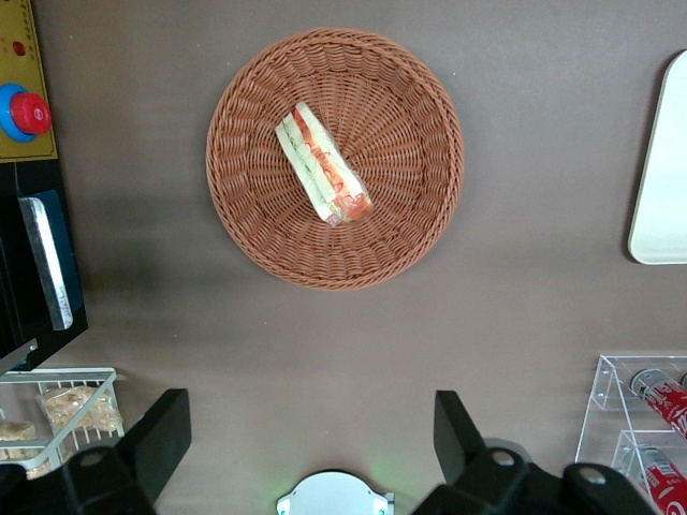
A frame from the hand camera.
Aim at the sandwich at <322, 164> image vertical direction = Up.
depth at the sandwich at <322, 164> = 43cm.
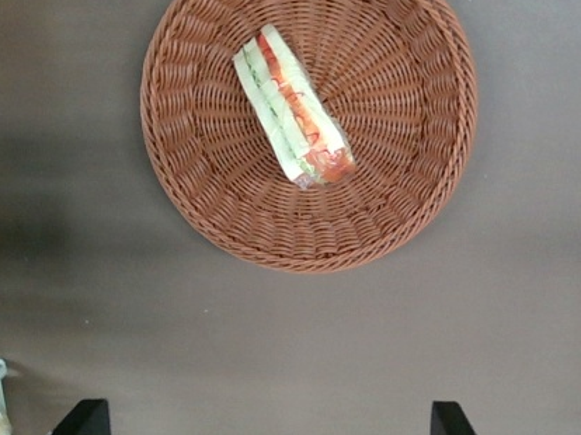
Aim at the sandwich image vertical direction = Up.
depth at the reddish-brown wicker basket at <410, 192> = 52cm.
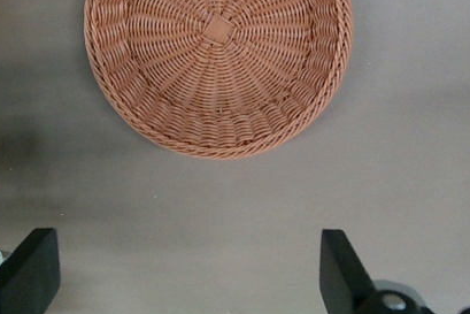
Aim at the empty basket at <218, 24> image vertical direction = Up.
depth at the empty basket at <218, 24> = 52cm.
